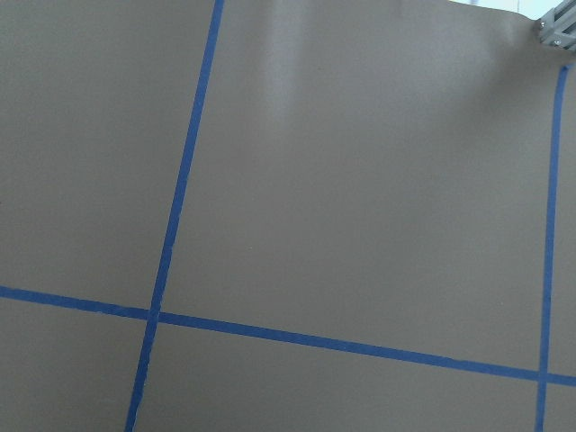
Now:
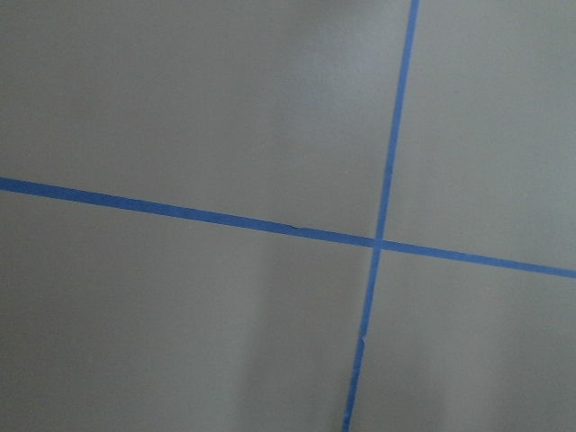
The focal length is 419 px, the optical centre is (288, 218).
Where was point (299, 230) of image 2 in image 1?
[458, 363]
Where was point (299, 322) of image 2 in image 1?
out of view
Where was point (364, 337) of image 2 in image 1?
out of view
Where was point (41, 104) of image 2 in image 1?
[237, 257]
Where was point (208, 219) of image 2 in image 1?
[371, 352]
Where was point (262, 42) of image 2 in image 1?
[414, 188]
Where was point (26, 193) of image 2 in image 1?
[224, 331]
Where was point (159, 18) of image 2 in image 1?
[327, 178]
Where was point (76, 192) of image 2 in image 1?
[262, 329]
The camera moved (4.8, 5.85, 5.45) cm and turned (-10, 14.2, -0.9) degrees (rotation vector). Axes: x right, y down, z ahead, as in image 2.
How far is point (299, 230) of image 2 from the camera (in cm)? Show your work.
Same point in image 1: (458, 363)
Lens distortion: small
With the camera's turn undone = (458, 363) rotated by (10, -14.2, 0.9) degrees = (340, 280)
Shift in y = 280 - 230 = 50 px
Pixels from centre = 280 - 218 = 62 px
Depth = (focal length × move down - pixels from centre × move ahead) / shift = (419 × 5.85 - 62 × 5.45) / 50 = (2451.15 - 337.9) / 50 = 2113.25 / 50 = 42.3 cm
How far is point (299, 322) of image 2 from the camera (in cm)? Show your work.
Same point in image 1: out of view, so can't triangulate
Depth by eye ≈ 42.1 cm
